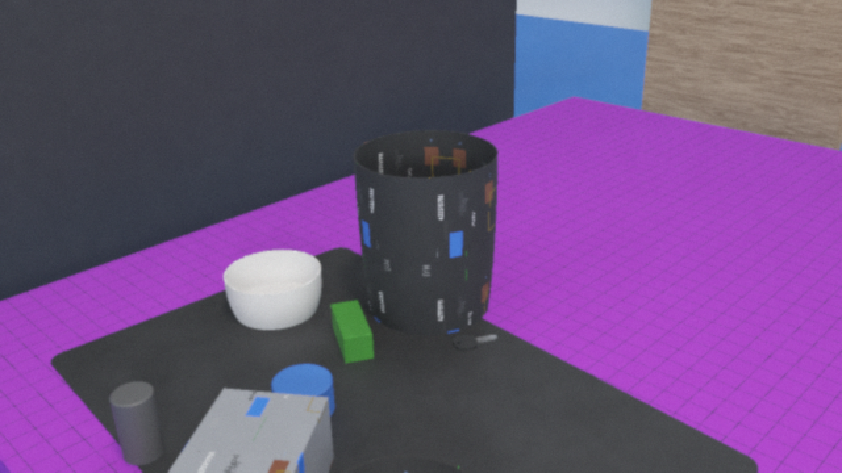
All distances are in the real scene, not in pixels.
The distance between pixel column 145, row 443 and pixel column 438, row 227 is 28.0 centimeters.
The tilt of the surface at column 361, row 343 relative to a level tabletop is 89°.
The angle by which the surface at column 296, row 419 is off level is 0°.
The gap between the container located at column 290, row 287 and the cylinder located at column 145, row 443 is 15.6 centimeters.
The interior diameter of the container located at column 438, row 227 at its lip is 12.5 centimeters.
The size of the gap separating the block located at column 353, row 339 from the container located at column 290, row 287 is 2.4 centimeters.
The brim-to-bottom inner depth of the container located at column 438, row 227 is 15.0 centimeters.
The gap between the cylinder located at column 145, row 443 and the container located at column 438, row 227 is 22.0 centimeters.
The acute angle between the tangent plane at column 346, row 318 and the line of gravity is 90°.
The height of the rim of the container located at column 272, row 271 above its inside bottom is 3.3 centimeters.
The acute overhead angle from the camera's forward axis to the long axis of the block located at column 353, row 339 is 15°.
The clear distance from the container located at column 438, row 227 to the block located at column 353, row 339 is 1.4 centimeters.
